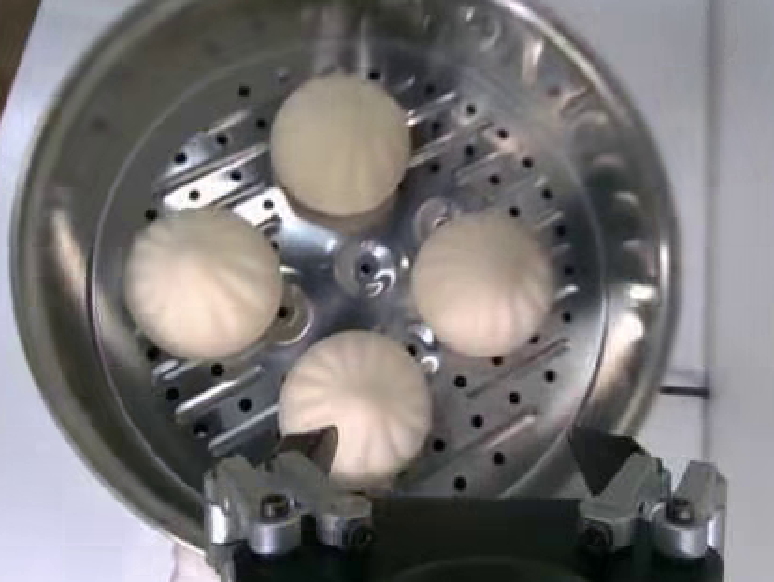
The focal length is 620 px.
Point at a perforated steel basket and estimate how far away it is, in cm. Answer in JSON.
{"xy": [530, 137], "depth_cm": 37.3}
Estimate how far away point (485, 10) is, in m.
0.327
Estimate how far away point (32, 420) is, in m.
0.434
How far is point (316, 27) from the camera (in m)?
0.354
